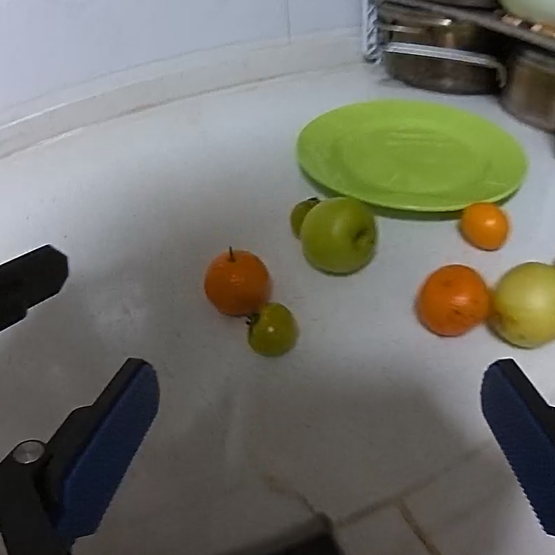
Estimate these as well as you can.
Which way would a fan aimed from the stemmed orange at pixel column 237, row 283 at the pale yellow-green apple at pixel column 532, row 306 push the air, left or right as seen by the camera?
Right.
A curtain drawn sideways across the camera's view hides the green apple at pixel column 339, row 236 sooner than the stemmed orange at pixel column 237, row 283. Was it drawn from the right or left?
Right.
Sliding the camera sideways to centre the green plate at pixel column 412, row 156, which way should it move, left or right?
Right.
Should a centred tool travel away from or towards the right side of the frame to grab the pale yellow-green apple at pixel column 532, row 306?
Towards.
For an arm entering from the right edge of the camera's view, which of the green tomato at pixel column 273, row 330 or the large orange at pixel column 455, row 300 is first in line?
The large orange.
